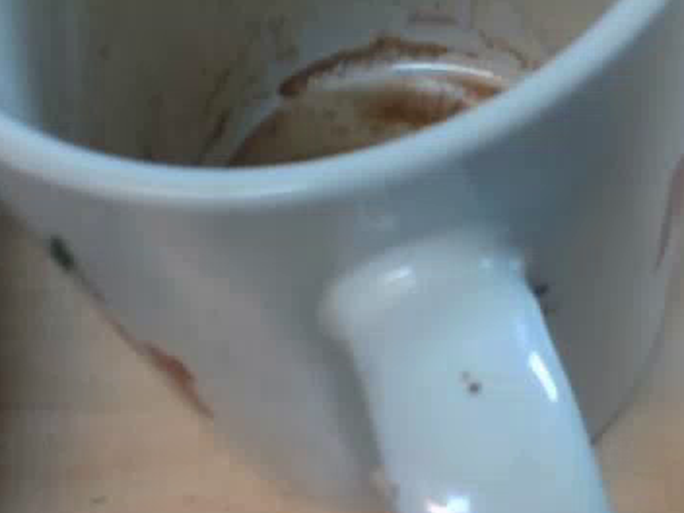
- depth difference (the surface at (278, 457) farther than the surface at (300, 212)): 6.2 centimetres
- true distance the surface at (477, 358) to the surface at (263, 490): 9.3 centimetres
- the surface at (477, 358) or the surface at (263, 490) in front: the surface at (477, 358)
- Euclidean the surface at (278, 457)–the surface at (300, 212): 6.9 centimetres
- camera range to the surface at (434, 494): 9.1 centimetres
